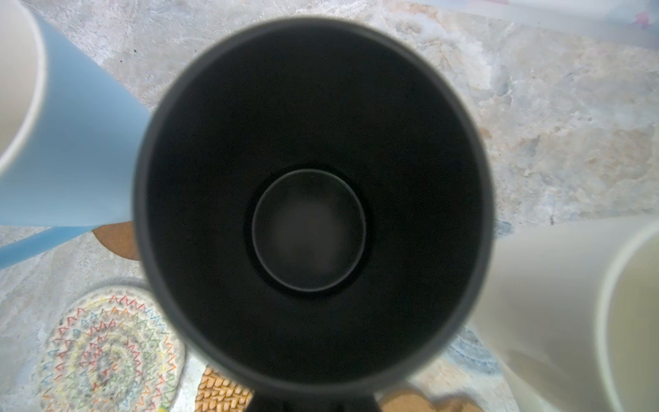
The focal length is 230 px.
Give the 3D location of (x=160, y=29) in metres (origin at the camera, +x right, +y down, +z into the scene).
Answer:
(-0.138, -0.152, 0.211)

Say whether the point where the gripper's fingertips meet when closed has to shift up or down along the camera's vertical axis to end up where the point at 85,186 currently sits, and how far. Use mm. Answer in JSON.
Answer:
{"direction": "up", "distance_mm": 58}

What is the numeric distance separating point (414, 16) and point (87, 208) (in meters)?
0.27

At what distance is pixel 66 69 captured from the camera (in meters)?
0.08

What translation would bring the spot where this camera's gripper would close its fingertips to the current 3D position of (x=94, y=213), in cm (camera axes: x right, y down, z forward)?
(-10.8, -4.7, 2.2)

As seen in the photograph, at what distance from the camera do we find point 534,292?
92 mm

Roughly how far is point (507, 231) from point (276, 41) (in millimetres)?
200

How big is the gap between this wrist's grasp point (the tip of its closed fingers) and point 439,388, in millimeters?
136

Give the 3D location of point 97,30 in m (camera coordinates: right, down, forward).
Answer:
(-0.197, -0.152, 0.213)

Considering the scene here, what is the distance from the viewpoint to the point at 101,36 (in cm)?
21.2

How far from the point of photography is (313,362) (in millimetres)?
64

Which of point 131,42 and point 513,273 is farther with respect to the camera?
point 131,42

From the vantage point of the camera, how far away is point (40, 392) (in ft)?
0.54

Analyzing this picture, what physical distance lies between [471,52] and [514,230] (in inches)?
5.68

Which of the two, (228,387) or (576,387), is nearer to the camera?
(576,387)

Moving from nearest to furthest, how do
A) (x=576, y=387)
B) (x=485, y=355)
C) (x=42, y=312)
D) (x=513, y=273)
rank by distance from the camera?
(x=576, y=387) → (x=513, y=273) → (x=485, y=355) → (x=42, y=312)

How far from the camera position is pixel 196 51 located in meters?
0.21

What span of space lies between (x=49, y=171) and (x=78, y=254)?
146 millimetres

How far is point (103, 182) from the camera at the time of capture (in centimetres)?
10.7

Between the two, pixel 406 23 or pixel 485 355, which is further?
pixel 406 23

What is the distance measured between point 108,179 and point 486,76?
274 millimetres

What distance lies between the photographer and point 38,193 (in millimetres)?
85

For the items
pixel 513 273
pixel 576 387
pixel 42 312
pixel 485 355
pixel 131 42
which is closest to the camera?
pixel 576 387

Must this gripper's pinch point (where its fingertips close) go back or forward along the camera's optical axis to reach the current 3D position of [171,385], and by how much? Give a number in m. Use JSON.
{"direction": "forward", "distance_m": 0.070}

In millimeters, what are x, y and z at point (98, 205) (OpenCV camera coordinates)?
(-104, 0, 113)

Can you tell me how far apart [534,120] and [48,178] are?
30.3 centimetres

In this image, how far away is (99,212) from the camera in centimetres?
11.8
